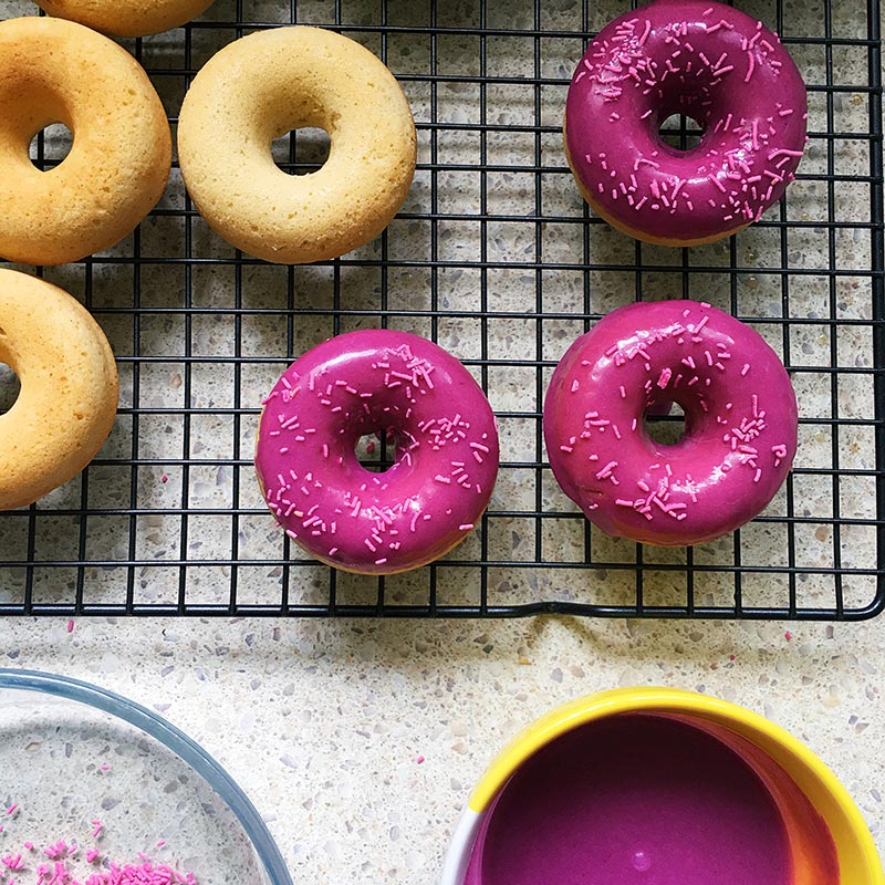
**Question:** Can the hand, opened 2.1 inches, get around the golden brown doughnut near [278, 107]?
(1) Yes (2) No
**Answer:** (2)

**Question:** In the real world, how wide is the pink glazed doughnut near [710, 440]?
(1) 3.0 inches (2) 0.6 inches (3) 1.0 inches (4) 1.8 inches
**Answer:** (1)

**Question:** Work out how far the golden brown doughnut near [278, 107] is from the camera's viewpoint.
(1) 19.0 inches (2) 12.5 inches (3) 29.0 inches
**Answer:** (1)

